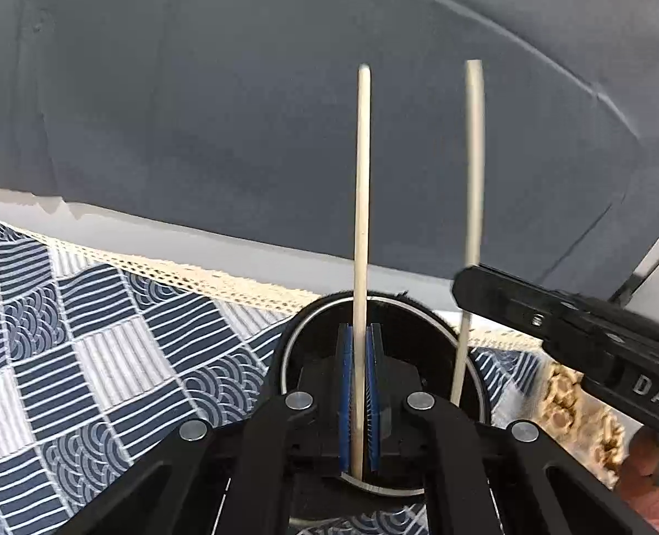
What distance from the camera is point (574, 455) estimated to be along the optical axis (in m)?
0.262

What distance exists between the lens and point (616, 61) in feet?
0.691

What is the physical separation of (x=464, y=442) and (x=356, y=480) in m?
0.060

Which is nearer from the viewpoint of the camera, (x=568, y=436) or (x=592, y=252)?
(x=568, y=436)

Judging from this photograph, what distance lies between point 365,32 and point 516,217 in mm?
281

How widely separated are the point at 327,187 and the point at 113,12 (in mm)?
281

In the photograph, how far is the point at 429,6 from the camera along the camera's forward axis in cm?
20.5

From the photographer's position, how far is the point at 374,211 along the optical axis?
14.22 inches

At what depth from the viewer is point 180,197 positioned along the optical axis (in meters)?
0.338

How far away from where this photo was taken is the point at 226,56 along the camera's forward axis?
0.770 ft

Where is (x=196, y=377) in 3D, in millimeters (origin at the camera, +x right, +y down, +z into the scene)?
(-116, 95, 266)

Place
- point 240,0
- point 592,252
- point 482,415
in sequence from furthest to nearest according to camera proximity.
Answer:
point 592,252 > point 240,0 > point 482,415

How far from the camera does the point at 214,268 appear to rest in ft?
1.165

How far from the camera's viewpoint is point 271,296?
1.159 ft

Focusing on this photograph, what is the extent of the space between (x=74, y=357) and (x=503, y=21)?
0.474 metres

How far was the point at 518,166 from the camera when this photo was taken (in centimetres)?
31.7

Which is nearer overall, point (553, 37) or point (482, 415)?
point (482, 415)

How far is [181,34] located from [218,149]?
11.9cm

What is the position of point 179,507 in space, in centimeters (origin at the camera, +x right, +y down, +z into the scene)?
(-3.0, 4.6, 4.8)

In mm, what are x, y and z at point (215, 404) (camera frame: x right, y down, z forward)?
(-96, 114, 256)

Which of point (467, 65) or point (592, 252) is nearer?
point (467, 65)

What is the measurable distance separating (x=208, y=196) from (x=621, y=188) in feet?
1.739

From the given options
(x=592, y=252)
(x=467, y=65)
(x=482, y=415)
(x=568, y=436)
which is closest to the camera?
(x=482, y=415)
